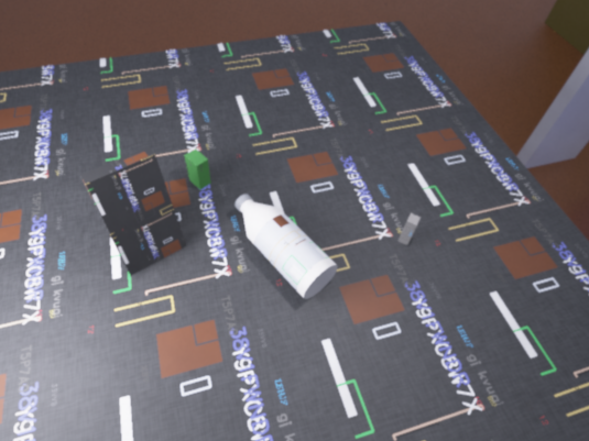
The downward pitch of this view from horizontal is 55°.
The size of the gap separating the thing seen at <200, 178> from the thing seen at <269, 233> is 9 centimetres.
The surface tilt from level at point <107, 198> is 76°.
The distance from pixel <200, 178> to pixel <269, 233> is 19 centimetres.
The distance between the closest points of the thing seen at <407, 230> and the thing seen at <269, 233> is 14 centimetres.
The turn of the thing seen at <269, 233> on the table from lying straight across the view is 49°.
